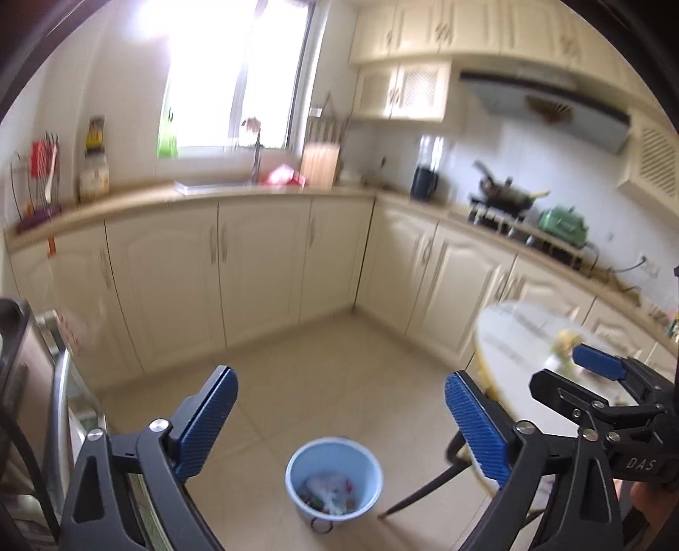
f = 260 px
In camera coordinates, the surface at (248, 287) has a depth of 108.4 centimetres.
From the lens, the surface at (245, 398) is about 101.5 centimetres away.
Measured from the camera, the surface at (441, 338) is 127.1 centimetres away.
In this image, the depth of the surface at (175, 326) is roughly 90.2 centimetres.
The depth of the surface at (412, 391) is 120.4 centimetres.
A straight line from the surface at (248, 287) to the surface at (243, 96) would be 114.7 centimetres long.
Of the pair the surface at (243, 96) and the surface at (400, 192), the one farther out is the surface at (400, 192).
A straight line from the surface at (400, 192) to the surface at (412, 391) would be 138.5 centimetres long.
